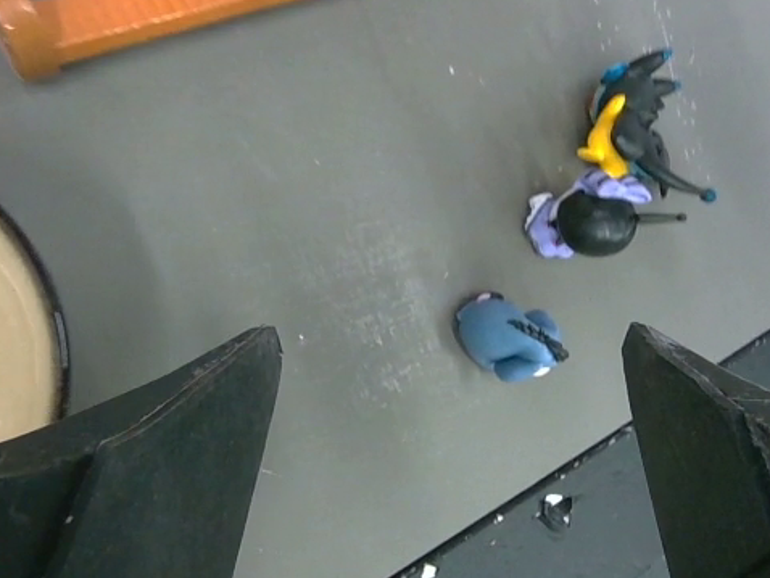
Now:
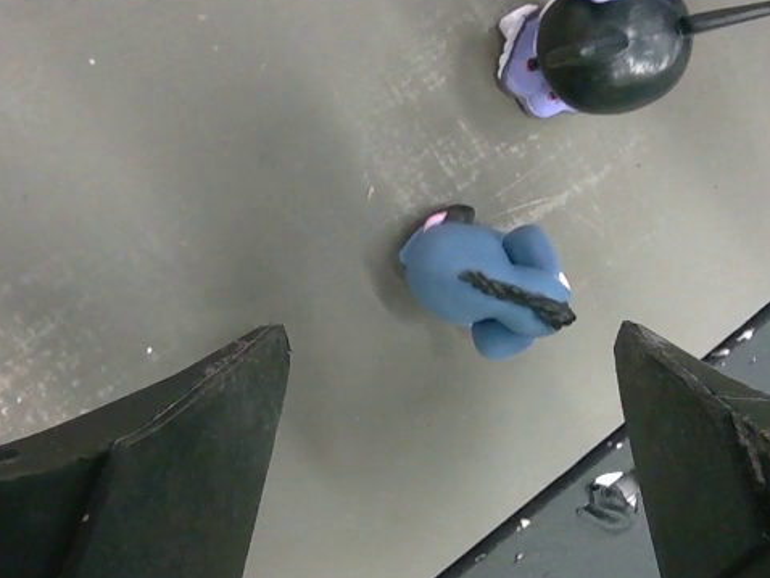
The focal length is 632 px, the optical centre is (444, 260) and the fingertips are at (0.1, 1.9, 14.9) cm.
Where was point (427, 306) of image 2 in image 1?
[470, 348]
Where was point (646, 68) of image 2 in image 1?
[615, 235]
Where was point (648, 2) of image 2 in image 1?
[618, 203]
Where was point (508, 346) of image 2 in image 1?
[524, 371]
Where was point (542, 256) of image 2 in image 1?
[549, 324]
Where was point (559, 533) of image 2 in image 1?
[520, 532]
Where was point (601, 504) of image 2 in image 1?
[549, 516]
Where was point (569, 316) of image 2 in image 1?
[565, 354]
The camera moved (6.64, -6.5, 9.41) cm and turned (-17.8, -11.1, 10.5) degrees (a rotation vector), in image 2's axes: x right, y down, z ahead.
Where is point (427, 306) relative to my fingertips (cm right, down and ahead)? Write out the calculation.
Same point in image 1: (470, 348)
Lens distortion: small
With the camera's turn undone = (470, 348) rotated by (17.8, 11.1, -10.5) degrees = (594, 132)
Parallax in y = 132 − 306 = -174 px
Pixels from centre = 132 − 260 = -128 px
Depth = (focal length × move down − pixels from centre × move ahead) ÷ parallax = (632 × (-6.5) − (-128) × 9.41) ÷ (-174) = (-4108 − (-1204.48)) ÷ (-174) = -2903.52 ÷ (-174) = 16.7 cm
Right of the camera = (x − centre x) × depth ÷ focal length = (427 − 444) × 16.7 ÷ 632 = -0.4 cm
Down from the camera = (y − centre y) × depth ÷ focal length = (306 − 260) × 16.7 ÷ 632 = 1.2 cm
From the fingertips = (right, down, depth) − fingertips = (-0.4, 1.2, 16.7) − (0.1, 1.9, 14.9) = (-0.5, -0.7, 1.8) cm
Between the fingers? no
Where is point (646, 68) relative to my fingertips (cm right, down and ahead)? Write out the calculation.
Same point in image 1: (615, 235)
Lens distortion: small
With the camera's turn undone = (615, 235) rotated by (17.8, 11.1, -10.5) degrees = (746, -30)
Parallax in x = 746 − 646 = 100 px
Pixels from centre = 746 − 444 = 302 px
Depth = (focal length × move right − pixels from centre × move ahead) ÷ parallax = (632 × 6.64 − 302 × 9.41) ÷ 100 = (4196.48 − 2841.82) ÷ 100 = 1354.66 ÷ 100 = 13.5 cm
Right of the camera = (x − centre x) × depth ÷ focal length = (646 − 444) × 13.5 ÷ 632 = 4.3 cm
Down from the camera = (y − centre y) × depth ÷ focal length = (68 − 260) × 13.5 ÷ 632 = -4.1 cm
From the fingertips = (right, down, depth) − fingertips = (4.3, -4.1, 13.5) − (0.1, 1.9, 14.9) = (4.2, -6.0, -1.4) cm
Between the fingers? no
